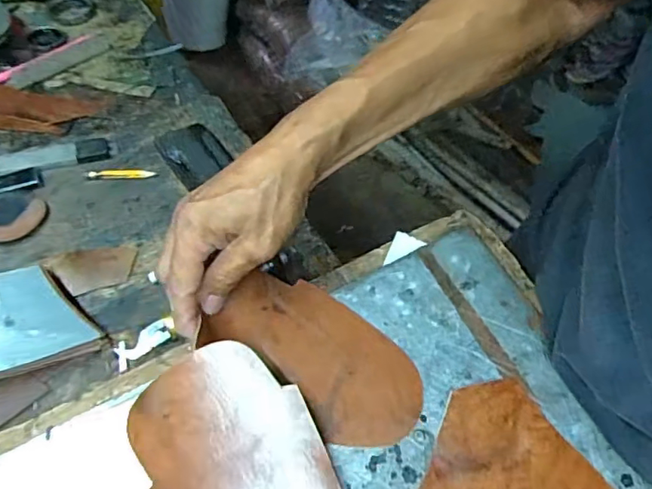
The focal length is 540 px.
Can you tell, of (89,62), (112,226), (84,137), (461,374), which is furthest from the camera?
(89,62)

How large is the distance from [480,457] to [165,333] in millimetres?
234

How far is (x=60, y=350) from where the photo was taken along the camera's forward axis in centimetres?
37.5

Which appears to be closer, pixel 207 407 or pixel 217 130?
pixel 207 407

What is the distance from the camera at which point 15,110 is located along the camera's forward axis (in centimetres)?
55.0

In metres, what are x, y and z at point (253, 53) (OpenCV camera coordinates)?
(-0.266, -0.695, 1.951)

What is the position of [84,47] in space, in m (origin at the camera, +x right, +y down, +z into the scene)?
(-0.279, -0.227, 0.618)

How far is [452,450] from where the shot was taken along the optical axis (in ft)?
1.125

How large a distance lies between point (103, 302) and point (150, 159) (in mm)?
154

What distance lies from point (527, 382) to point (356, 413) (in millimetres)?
122

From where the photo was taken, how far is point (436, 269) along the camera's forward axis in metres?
0.409

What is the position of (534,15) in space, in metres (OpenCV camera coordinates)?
(0.135, -0.148, 0.347)

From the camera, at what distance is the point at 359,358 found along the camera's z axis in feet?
1.229

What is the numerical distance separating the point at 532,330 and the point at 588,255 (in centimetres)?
8.9

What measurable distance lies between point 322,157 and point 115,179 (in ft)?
0.796

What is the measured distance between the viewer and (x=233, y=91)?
194.7cm

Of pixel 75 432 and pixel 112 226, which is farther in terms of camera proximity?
pixel 112 226

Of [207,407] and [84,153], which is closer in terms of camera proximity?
[207,407]

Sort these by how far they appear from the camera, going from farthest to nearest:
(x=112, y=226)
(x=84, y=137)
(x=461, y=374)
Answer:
(x=84, y=137) → (x=112, y=226) → (x=461, y=374)

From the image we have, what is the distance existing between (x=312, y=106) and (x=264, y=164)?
0.166 feet

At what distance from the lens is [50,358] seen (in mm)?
372

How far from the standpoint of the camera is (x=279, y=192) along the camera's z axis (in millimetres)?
329

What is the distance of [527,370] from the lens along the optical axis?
0.374 meters
